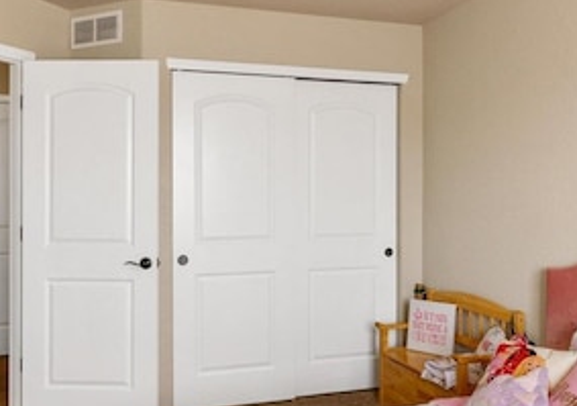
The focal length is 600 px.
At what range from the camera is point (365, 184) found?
3.90 meters

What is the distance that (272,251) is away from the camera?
3.68 m

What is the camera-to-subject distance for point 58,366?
3266mm

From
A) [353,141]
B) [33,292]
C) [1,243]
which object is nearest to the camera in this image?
[33,292]

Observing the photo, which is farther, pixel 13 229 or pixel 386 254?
pixel 386 254

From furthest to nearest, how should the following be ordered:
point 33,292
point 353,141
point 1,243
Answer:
point 1,243 > point 353,141 > point 33,292

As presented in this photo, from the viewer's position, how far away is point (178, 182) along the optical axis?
11.4 ft

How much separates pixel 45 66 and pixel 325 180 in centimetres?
175

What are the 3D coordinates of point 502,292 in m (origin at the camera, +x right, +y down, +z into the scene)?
(1.13, 0.48, 3.12)

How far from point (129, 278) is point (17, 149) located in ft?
3.07

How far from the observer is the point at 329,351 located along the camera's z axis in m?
3.82

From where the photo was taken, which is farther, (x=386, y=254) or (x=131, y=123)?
(x=386, y=254)

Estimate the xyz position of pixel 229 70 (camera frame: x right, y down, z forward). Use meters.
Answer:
(-0.35, -0.77, 3.55)

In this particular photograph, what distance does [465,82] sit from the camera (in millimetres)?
3509

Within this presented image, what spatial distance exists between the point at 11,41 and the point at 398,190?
96.8 inches

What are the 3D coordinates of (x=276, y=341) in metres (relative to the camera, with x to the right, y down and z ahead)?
(-0.07, 0.88, 3.69)

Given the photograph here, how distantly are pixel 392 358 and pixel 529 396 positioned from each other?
1454 millimetres

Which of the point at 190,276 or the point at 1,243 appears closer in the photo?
the point at 190,276

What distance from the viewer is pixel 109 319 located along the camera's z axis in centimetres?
329

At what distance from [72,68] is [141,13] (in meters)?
0.50

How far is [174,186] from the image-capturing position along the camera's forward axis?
347 centimetres

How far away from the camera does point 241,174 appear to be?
362 cm

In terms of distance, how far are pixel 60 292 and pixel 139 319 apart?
1.51 feet
